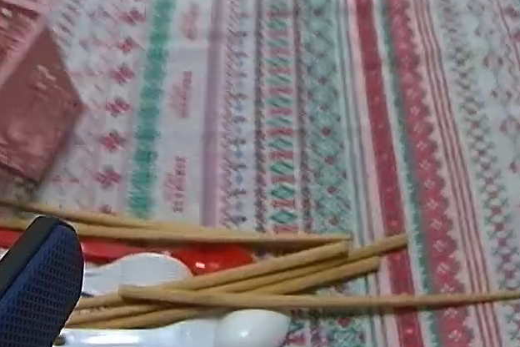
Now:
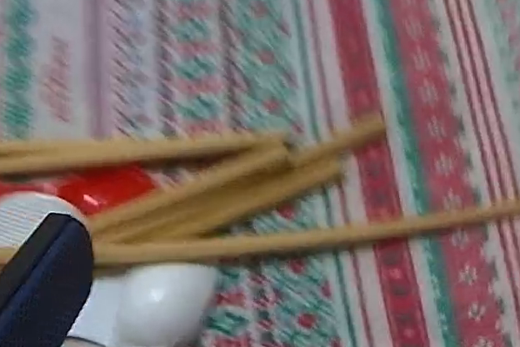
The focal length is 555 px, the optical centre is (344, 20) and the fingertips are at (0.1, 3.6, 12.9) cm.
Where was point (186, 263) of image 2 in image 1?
[269, 310]
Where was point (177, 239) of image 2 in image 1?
[264, 294]
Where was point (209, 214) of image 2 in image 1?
[287, 282]
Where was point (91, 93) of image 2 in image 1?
[203, 197]
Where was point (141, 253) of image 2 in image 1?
[238, 300]
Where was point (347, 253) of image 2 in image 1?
[377, 316]
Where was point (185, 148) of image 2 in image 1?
[271, 238]
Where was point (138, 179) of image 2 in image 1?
[239, 255]
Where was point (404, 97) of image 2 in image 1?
[420, 226]
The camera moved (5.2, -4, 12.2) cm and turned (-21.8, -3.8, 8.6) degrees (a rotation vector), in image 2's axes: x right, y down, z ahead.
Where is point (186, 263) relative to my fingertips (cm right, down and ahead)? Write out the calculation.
Same point in image 1: (269, 310)
Lens distortion: too large to triangulate
Estimated depth ≈ 18.2 cm
Right of the camera ≈ -5.8 cm
Down from the camera ≈ 8.8 cm
From the fingertips = (right, down, depth) - fingertips = (-5.8, 8.8, 18.2) - (0.1, 3.6, 12.9) = (-5.9, 5.2, 5.3) cm
Between the fingers? no
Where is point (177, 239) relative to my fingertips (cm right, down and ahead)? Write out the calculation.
Same point in image 1: (264, 294)
Lens distortion: too large to triangulate
Estimated depth ≈ 18.2 cm
Right of the camera ≈ -6.0 cm
Down from the camera ≈ 7.9 cm
From the fingertips = (right, down, depth) - fingertips = (-6.0, 7.9, 18.2) - (0.1, 3.6, 12.9) = (-6.1, 4.3, 5.3) cm
Between the fingers? no
